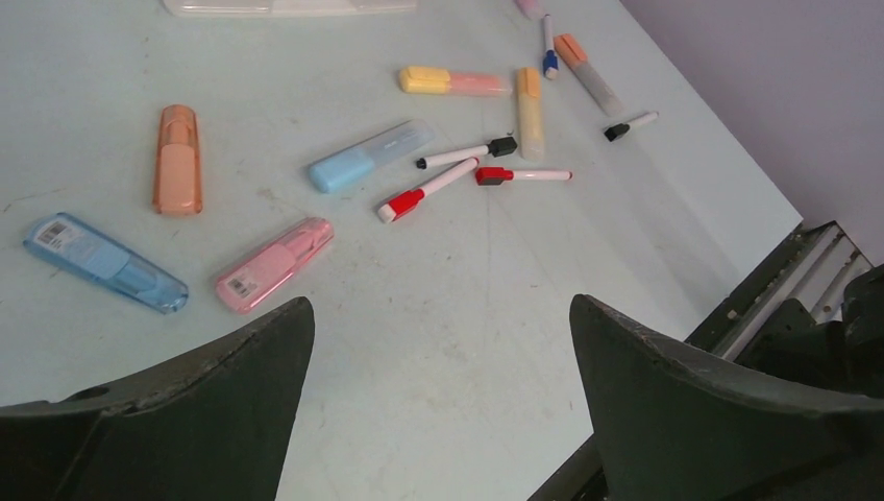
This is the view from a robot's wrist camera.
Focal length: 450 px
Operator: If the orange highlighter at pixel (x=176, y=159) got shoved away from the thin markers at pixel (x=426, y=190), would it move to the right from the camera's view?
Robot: no
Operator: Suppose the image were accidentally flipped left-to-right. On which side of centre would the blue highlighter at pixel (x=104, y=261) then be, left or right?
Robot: right
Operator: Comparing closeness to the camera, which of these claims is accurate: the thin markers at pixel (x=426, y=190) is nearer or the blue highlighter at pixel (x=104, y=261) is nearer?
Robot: the blue highlighter is nearer
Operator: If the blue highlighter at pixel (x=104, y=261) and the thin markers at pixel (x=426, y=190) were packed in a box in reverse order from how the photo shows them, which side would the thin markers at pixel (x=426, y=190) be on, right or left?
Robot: left
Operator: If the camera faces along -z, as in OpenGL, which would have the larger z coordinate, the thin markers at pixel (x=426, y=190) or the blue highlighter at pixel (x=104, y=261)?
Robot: the blue highlighter
